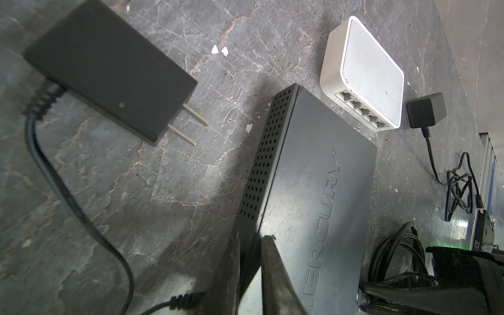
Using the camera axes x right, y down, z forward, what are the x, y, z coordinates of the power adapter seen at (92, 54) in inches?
(-2.4, -1.3, 2.6)
